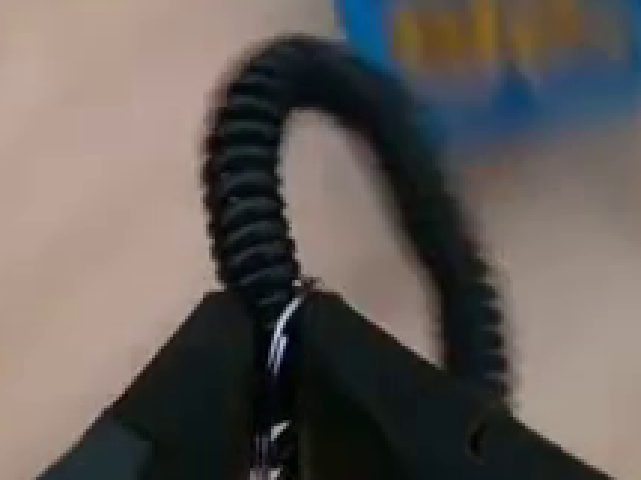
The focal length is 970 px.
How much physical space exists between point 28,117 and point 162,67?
0.060m

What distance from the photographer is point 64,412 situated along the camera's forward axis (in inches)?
13.54

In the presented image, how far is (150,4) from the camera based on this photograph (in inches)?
16.00

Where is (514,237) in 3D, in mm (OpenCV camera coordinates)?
(77, -2, 408)

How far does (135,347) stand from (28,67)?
12.5 cm

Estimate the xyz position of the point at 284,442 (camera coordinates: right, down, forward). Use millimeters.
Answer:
(-4, 21, 102)

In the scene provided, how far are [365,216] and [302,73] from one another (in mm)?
278

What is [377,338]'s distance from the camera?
0.092 m

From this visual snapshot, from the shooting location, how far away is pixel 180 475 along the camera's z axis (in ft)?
0.215

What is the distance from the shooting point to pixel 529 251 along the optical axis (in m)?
0.406

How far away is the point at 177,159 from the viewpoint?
1.265 feet

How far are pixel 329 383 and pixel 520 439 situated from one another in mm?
18

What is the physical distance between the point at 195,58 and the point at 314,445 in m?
0.328

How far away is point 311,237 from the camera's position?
0.388 meters

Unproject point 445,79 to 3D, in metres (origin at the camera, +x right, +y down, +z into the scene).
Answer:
(0.048, -0.065, 0.392)

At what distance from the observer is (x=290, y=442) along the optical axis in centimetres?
10.2

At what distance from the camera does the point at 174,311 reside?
36.5cm

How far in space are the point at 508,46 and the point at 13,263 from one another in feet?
0.723
